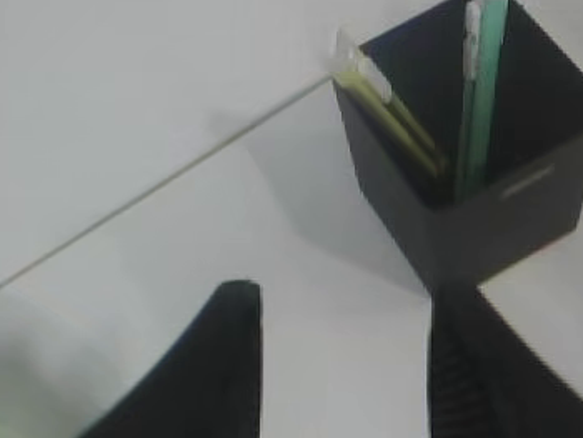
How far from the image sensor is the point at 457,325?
10.3 cm

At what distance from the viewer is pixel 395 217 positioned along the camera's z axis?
12.86 inches

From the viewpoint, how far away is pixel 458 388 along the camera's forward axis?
9.8 cm

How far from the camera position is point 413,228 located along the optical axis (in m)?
0.303

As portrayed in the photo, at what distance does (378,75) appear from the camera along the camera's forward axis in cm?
29.4

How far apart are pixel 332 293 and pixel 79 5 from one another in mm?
230

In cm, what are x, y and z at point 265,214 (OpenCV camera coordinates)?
(-1.2, -0.2, 39.0)

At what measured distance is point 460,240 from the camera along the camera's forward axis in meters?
0.289

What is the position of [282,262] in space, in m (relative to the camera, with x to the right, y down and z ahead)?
(-0.004, 0.019, 0.378)

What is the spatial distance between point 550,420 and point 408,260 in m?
0.276

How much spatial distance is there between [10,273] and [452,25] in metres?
0.238

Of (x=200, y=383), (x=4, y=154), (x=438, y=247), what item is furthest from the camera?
(x=4, y=154)

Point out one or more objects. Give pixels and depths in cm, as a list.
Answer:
- pen holder (512,223): 30.3 cm
- green-bodied pen (482,70): 30.0 cm

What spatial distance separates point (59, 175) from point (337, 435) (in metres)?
0.190

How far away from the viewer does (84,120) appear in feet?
1.415

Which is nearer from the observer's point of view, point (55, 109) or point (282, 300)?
point (282, 300)

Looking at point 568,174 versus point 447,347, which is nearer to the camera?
point 447,347

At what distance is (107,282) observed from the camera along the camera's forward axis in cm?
39.1
